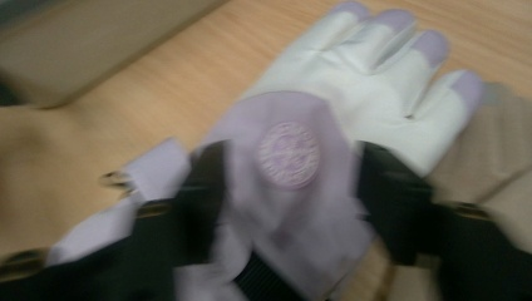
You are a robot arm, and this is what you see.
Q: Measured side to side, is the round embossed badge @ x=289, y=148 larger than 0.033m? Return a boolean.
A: False
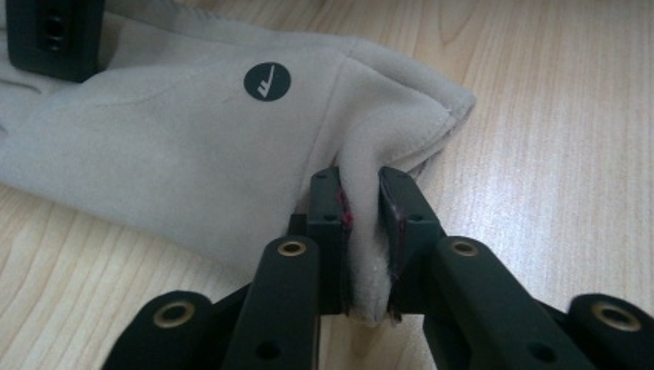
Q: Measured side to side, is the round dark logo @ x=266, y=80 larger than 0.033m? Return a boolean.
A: False
